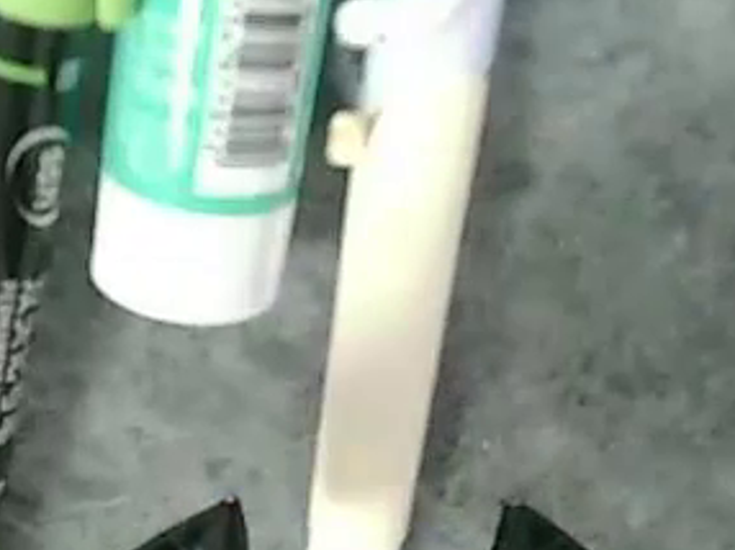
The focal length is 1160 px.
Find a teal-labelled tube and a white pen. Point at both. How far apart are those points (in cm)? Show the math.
Teal-labelled tube: at (237, 32), depth ≈ 9.8 cm
White pen: at (391, 309), depth ≈ 11.8 cm
Offset across the image ≈ 2.6 cm
Depth offset = 11.8 - 9.8 = 2.0 cm
Straight-line distance = sqrt(offset across the image^2 + depth offset^2) = sqrt(2.6^2 + 2.0^2) = 3.3 cm
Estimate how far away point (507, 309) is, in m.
0.13
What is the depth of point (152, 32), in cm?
9.9
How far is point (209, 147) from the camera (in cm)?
10.3
